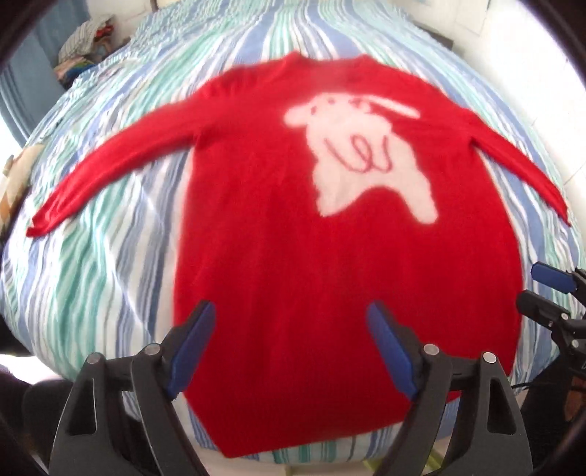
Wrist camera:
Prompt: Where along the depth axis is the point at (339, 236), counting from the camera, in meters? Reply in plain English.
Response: Looking through the camera, the point at (339, 236) is about 0.171 meters away.

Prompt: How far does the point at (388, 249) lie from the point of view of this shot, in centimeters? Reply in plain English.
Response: Seen from the camera, the point at (388, 249) lies at a depth of 16.4 centimeters.

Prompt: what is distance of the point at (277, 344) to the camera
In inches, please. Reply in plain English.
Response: Measured from the camera, the point at (277, 344) is 5.5 inches away.

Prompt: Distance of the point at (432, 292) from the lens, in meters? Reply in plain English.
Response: Looking through the camera, the point at (432, 292) is about 0.148 meters away.

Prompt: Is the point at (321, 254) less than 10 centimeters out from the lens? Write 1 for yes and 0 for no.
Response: 0

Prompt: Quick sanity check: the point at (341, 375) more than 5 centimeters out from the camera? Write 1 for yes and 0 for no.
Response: 1

